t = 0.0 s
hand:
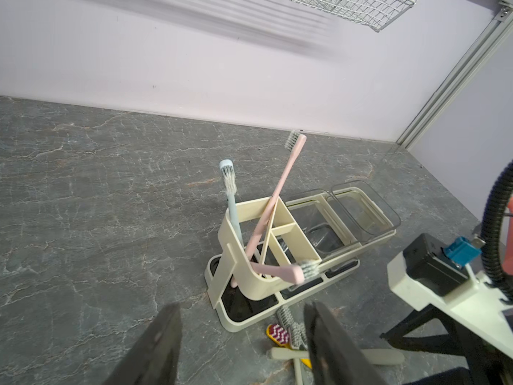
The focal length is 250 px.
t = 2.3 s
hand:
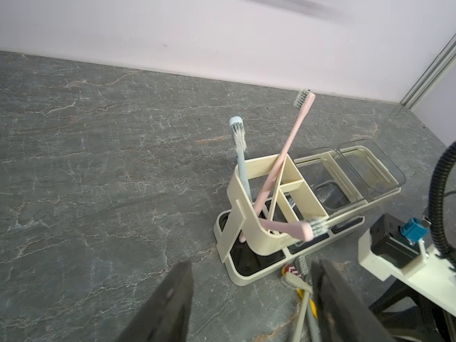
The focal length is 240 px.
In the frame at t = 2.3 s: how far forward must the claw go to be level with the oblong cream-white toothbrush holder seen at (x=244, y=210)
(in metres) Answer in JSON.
{"answer_m": 0.106}
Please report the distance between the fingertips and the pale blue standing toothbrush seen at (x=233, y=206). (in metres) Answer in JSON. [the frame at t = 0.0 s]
{"answer_m": 0.121}
